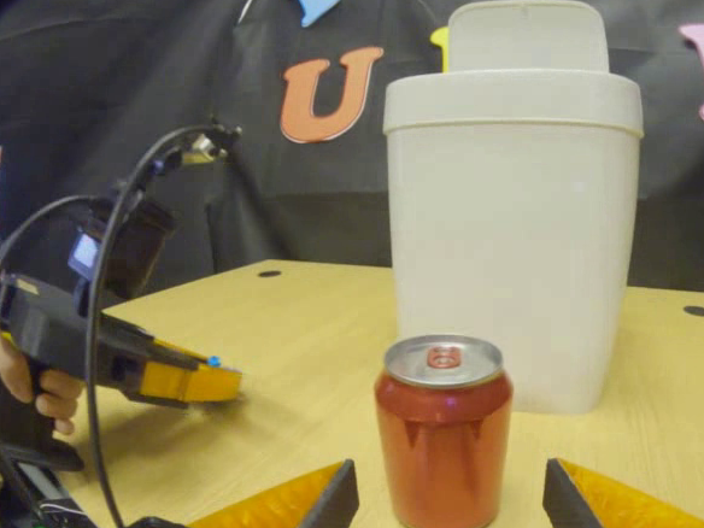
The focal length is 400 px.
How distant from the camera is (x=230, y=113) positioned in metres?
1.125

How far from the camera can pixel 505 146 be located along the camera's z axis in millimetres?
240

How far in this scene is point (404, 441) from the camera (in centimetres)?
15.6

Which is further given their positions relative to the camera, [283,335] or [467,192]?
[283,335]

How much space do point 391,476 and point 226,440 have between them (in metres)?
0.166

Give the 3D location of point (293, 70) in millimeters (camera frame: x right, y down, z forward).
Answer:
(-215, -648, 1011)

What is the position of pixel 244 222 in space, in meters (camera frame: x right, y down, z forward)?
(-0.341, -0.148, 1.162)

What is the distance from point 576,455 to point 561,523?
153 mm

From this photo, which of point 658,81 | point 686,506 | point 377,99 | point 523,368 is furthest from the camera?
point 377,99

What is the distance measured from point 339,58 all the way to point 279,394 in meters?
0.966

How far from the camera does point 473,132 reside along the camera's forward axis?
9.83 inches

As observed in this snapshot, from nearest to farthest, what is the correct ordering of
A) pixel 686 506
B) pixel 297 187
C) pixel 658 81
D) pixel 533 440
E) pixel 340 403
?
pixel 686 506 < pixel 533 440 < pixel 340 403 < pixel 658 81 < pixel 297 187

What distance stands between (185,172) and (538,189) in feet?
3.631

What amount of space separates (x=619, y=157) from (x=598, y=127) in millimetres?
28

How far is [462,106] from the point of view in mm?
249

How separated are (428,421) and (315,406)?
0.643 ft

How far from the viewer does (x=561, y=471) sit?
0.109 metres

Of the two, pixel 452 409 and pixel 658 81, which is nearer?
pixel 452 409

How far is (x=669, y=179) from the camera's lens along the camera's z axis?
0.523 meters

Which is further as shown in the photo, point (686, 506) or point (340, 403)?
point (340, 403)

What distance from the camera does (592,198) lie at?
0.718 ft

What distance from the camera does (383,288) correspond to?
714 millimetres

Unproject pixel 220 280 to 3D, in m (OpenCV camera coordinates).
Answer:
(-0.323, 0.037, 0.895)
